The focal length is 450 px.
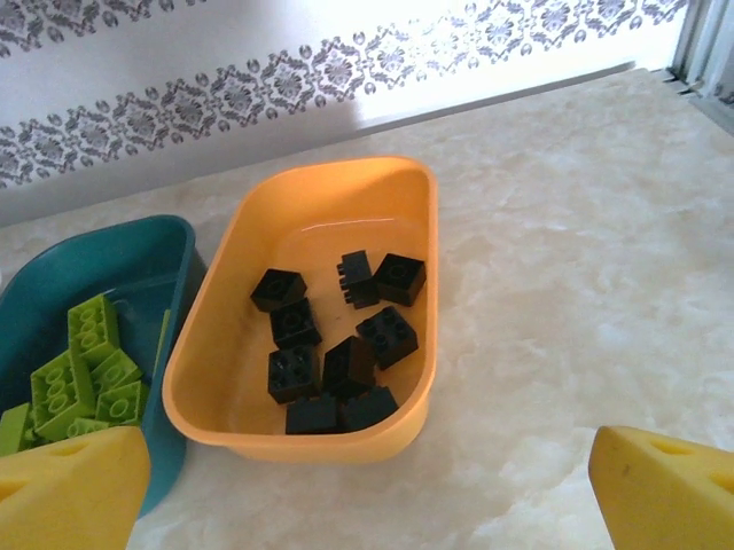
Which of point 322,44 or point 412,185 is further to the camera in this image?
point 322,44

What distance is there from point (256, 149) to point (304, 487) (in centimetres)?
41.5

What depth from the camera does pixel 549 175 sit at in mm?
415

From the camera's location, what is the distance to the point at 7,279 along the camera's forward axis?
490 millimetres

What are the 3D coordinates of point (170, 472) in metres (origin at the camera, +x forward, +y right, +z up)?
(0.278, -0.122, -0.120)

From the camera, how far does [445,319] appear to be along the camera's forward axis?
0.34 meters

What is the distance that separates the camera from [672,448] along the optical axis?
0.261 feet

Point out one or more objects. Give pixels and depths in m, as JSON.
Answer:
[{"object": "dark teal tub", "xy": [115, 246], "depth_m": 0.400}, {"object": "orange tub", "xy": [419, 206], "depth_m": 0.380}]

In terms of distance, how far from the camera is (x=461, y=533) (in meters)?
0.24

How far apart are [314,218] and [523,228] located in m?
0.18

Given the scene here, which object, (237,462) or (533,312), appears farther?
(533,312)

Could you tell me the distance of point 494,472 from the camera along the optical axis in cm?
25.7

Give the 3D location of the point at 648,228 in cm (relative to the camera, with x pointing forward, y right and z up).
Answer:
(35.1, 22.1, 4.0)

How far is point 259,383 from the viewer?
12.81 inches

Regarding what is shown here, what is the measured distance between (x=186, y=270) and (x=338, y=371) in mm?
138

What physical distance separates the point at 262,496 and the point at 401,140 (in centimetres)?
38.5

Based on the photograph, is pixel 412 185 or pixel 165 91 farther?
pixel 165 91

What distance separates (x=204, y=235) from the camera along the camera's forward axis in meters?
0.47
